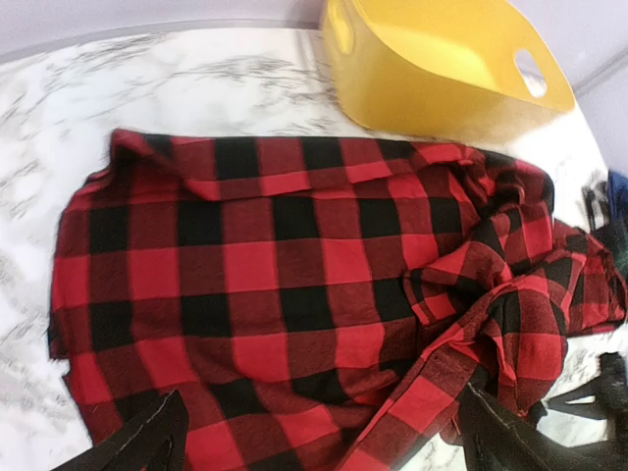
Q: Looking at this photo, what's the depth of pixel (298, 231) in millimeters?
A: 280 mm
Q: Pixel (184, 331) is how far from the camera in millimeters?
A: 232 mm
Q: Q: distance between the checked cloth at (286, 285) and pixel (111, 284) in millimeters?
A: 144 mm
